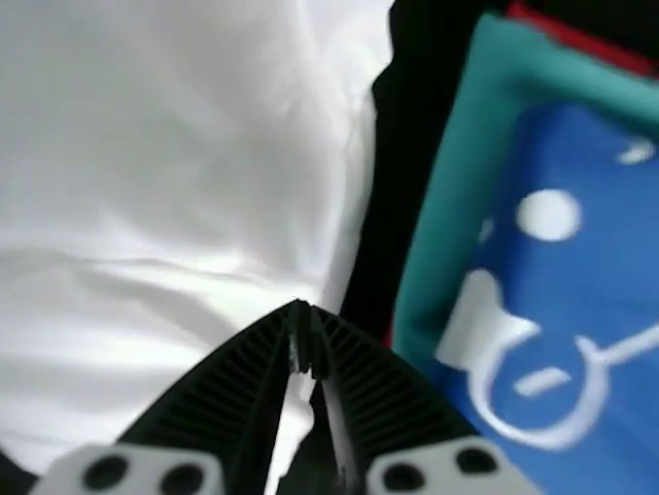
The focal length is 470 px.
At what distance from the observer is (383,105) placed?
144 millimetres

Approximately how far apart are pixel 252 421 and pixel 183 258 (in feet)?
0.237

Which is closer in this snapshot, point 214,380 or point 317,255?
point 214,380

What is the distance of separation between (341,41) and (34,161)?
101 mm

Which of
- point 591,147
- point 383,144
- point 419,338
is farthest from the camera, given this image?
point 383,144

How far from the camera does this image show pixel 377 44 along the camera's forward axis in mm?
140

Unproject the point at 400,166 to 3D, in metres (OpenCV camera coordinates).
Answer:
(0.024, -0.024, 0.149)

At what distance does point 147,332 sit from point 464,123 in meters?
0.114

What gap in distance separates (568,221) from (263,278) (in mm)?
89

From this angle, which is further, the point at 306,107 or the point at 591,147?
the point at 306,107

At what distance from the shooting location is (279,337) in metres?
0.114

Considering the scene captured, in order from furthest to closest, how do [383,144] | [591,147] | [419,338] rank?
[383,144], [419,338], [591,147]

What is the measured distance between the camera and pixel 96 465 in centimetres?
7.3

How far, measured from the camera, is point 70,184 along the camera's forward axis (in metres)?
0.147

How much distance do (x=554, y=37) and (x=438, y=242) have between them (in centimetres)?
6.6

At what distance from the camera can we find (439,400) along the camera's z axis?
0.093 metres

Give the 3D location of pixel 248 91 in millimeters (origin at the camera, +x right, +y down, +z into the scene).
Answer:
(-23, -46, 143)

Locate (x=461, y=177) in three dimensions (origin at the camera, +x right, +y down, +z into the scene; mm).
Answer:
(35, -16, 119)

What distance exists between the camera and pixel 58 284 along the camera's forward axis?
0.485ft

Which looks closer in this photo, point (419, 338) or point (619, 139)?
point (619, 139)

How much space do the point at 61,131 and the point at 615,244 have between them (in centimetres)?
15.1

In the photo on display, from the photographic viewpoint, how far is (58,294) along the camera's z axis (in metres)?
0.148

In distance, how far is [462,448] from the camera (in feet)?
0.255
